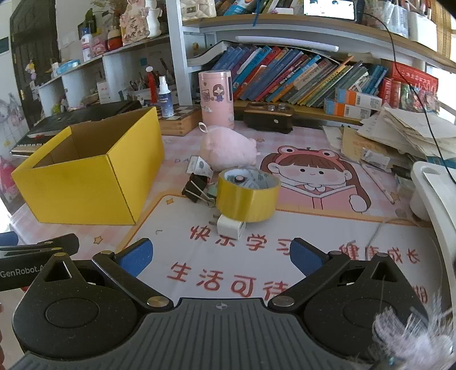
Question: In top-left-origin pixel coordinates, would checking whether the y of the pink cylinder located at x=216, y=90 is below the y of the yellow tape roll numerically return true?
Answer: yes

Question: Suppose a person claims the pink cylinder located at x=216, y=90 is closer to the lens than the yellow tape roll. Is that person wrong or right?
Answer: wrong

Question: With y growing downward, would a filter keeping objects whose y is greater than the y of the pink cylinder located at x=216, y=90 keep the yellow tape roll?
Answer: yes

